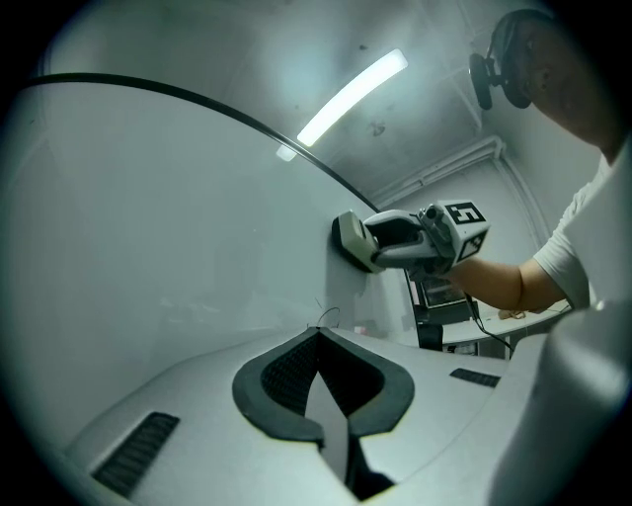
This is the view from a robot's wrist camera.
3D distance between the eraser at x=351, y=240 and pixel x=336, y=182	16.4 centimetres
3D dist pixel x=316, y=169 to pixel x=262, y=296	22.6 centimetres
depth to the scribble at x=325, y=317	14.5 centimetres
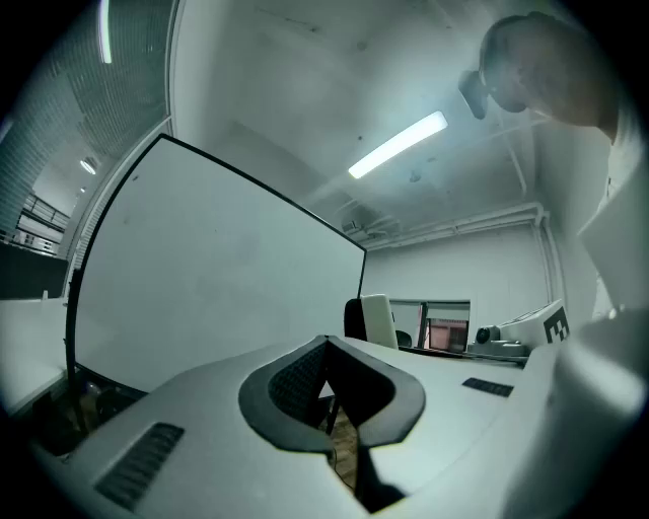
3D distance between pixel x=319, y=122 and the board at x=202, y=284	259.9 centimetres
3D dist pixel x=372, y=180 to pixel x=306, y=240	191.3 centimetres
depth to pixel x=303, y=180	277.8 centimetres
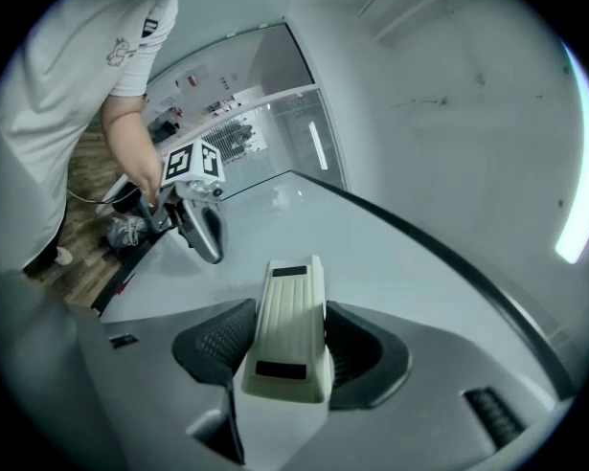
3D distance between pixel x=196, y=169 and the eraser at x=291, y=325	22.5 centimetres
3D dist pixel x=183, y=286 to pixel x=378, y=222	36.1 centimetres
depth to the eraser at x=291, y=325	8.8 centimetres
